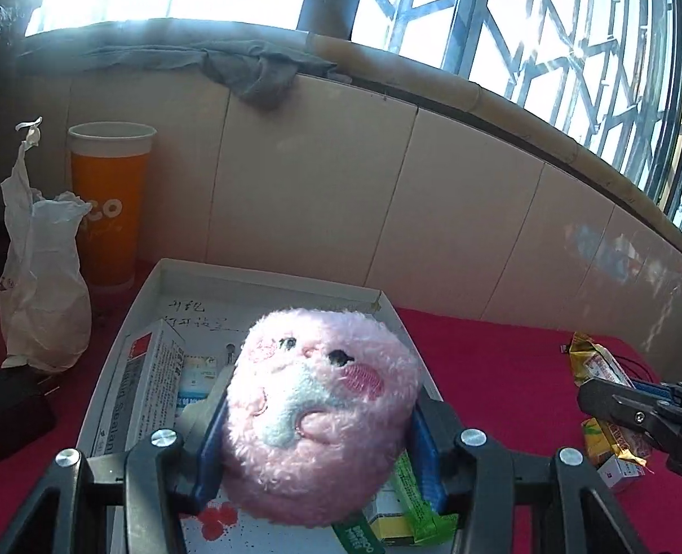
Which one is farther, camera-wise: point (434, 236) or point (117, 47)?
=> My answer is point (434, 236).
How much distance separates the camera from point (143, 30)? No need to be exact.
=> Point (143, 30) sits about 27 cm away.
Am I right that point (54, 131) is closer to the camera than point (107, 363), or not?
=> No.
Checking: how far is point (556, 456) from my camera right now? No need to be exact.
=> The depth is 7 cm.
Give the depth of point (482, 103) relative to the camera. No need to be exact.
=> The camera is 38 cm from point (482, 103).
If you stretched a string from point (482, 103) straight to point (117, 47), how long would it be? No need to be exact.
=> About 44 cm.
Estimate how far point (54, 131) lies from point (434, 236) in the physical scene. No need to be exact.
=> They're about 49 cm apart.
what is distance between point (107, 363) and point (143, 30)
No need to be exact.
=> roughly 35 cm
